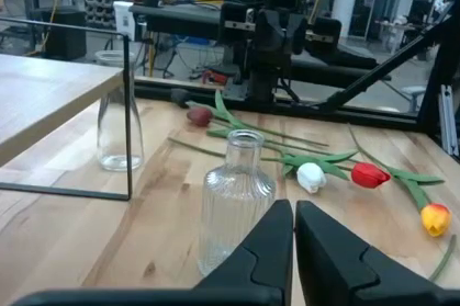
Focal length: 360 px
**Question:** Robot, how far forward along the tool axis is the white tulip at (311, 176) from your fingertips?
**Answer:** 31.6 centimetres

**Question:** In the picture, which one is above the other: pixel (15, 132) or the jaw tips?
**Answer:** Pixel (15, 132)

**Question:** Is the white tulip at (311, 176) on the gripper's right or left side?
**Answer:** Right

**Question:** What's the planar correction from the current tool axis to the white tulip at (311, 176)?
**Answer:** 5.0 centimetres right, 12.5 centimetres down

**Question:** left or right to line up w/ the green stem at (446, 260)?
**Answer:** Right

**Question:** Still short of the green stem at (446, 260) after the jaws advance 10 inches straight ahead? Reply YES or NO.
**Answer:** NO

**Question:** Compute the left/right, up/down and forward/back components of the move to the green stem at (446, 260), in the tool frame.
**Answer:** 17.6 centimetres right, 17.0 centimetres down, 20.4 centimetres forward

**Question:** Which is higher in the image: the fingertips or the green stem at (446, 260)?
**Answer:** The fingertips

